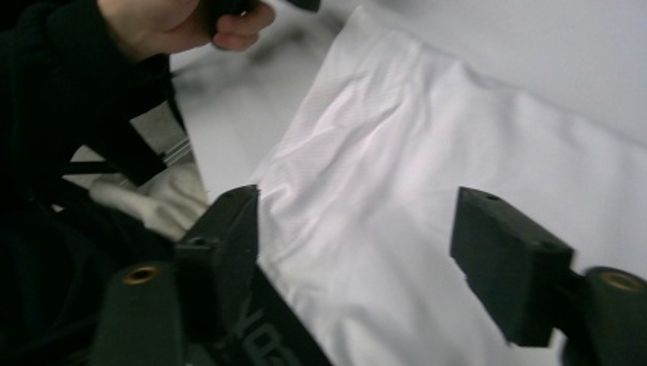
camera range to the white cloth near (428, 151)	19.3 cm
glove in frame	No
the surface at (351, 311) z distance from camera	17.1 cm
